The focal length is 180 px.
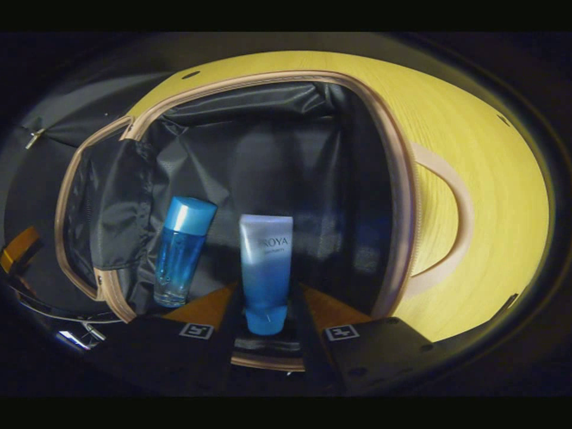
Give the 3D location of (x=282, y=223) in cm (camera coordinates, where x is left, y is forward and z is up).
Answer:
(0.3, 11.9, -0.7)

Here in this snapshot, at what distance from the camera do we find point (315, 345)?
2.53 inches

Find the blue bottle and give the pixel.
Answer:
(182, 250)

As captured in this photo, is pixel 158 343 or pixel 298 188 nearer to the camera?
pixel 158 343

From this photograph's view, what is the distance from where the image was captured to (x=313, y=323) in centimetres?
8.3

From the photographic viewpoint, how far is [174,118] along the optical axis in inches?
6.21

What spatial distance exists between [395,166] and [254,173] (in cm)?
13.1

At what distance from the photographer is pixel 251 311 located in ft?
0.402

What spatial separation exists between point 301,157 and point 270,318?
0.560 feet

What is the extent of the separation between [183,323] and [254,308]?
0.067 meters

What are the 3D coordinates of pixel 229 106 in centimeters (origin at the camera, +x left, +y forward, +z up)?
(5.8, 16.0, 14.3)

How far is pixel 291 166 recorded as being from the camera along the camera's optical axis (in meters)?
0.173

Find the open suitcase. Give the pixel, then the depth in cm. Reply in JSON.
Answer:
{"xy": [396, 196], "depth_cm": 10.1}

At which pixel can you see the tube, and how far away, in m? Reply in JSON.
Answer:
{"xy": [265, 268], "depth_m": 0.118}

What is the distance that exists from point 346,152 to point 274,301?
0.546 ft

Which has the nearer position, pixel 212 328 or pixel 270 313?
pixel 212 328

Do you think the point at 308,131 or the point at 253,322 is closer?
the point at 253,322

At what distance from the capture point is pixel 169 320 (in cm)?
6.4

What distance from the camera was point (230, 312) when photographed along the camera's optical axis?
0.307 ft

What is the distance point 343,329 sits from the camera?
0.070 m
